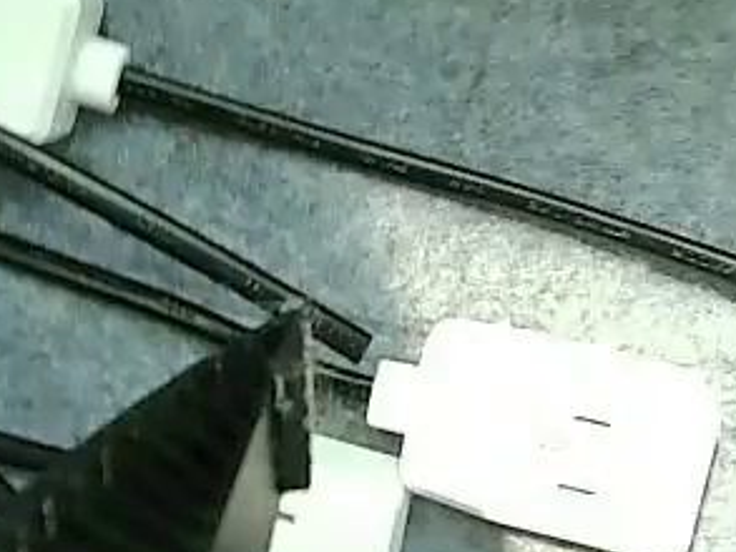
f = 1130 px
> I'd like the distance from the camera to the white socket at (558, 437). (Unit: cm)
19.8 centimetres
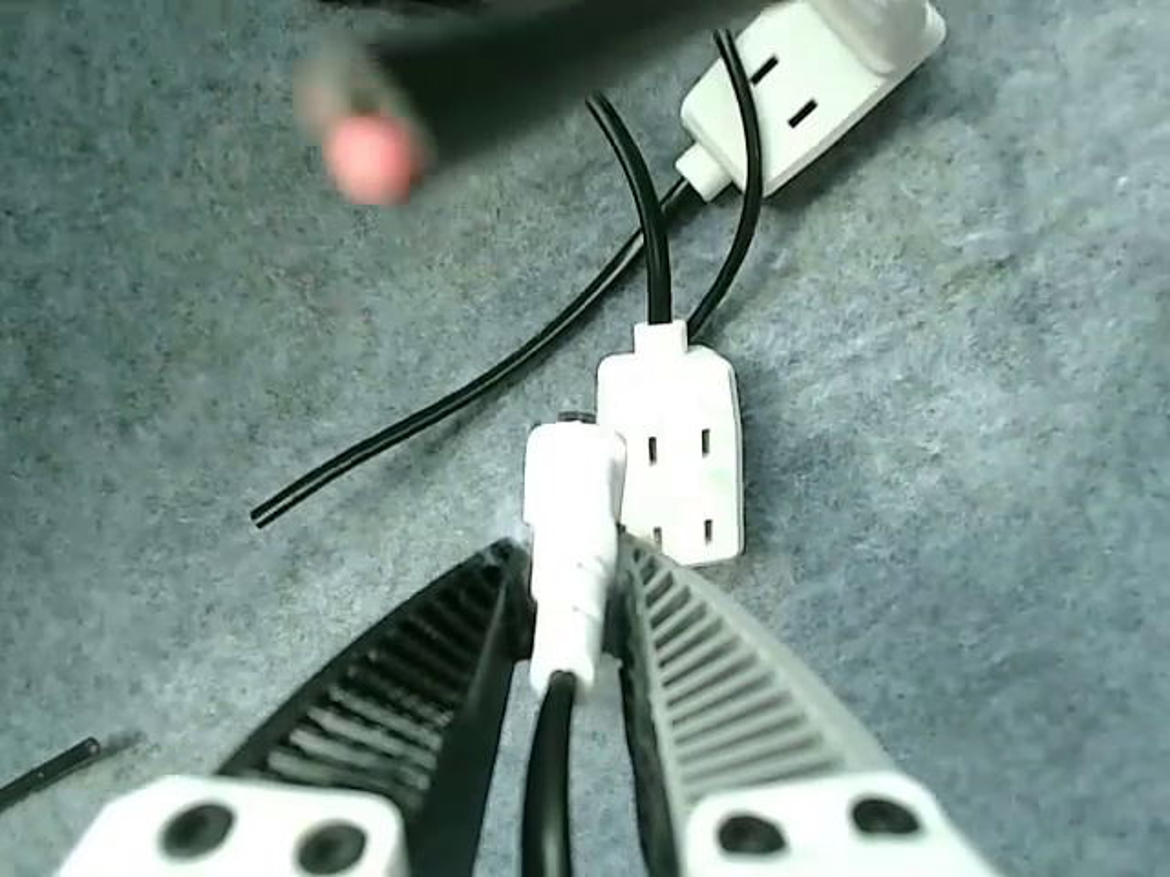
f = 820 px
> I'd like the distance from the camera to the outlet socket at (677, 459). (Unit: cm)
18.6 centimetres
